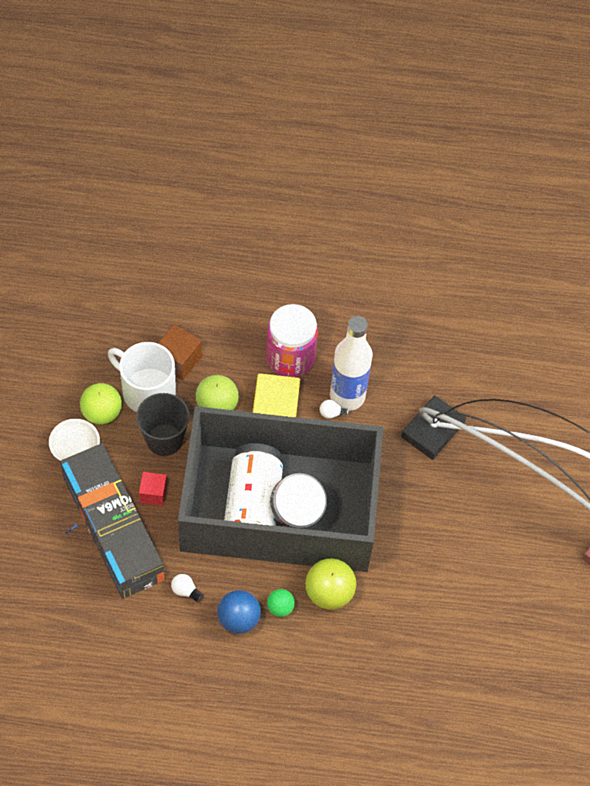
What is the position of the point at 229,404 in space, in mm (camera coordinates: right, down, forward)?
(-108, 20, 2627)

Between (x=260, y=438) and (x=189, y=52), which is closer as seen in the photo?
(x=260, y=438)

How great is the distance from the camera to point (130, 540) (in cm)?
248.3

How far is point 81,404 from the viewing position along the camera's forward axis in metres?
2.622

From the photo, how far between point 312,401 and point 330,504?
0.636ft

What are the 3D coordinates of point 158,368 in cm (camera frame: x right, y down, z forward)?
(-22.9, -4.1, 269.8)

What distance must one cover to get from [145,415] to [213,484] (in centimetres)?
15.8

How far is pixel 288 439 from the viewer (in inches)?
101.94

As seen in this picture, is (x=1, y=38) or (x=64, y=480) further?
(x=1, y=38)

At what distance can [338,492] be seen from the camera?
102.70 inches

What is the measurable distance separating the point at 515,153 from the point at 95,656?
121.1cm

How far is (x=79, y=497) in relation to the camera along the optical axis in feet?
8.249

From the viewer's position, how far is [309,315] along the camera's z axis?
2.637 metres

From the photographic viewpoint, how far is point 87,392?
2617mm

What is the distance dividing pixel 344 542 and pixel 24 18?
1271 mm

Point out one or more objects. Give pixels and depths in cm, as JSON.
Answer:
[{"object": "box", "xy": [112, 520], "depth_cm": 249.8}, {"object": "bottle", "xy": [352, 366], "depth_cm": 255.9}]

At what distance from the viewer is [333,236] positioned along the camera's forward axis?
2852 millimetres

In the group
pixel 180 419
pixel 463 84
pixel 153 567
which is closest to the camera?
pixel 153 567
